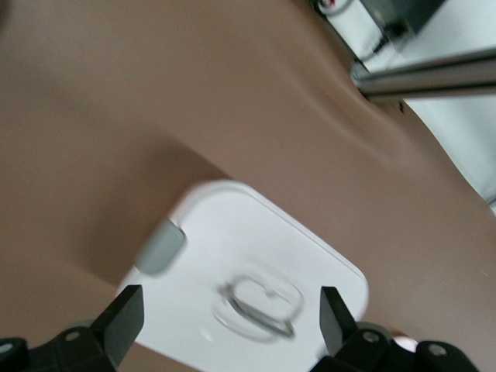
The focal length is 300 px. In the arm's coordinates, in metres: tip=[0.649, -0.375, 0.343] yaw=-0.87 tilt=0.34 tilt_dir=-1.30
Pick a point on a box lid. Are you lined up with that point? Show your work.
Box lid: pixel (232, 225)
Going straight down, the gripper lands at: (190, 208)
Error right in the picture ≈ 0.050 m
Error up in the picture ≈ -0.026 m
Picture right, in the arm's axes = (cos(yaw), sin(yaw)) = (cos(-0.87), sin(-0.87)) = (0.645, -0.764)
Picture up, in the arm's axes = (-sin(yaw), cos(yaw)) = (0.764, 0.645)
Move = error right * picture right + error up * picture up = 0.050 * (0.645, -0.764) + (-0.026) * (0.764, 0.645) = (0.012, -0.055) m
New position = tip + move = (0.649, -0.375) + (0.012, -0.055) = (0.661, -0.430) m
Length of the move = sqrt(0.012^2 + (-0.055)^2) = 0.056 m
Lined up (within 0.02 m)? 0.056 >= 0.02, so no
